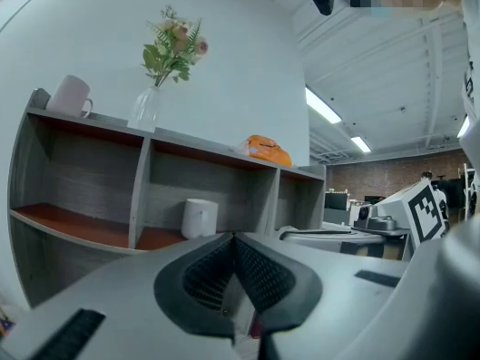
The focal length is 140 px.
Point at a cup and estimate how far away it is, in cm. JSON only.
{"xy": [200, 218], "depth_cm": 29.0}
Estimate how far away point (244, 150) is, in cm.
36.0
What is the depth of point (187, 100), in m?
0.395
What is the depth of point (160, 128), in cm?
34.4
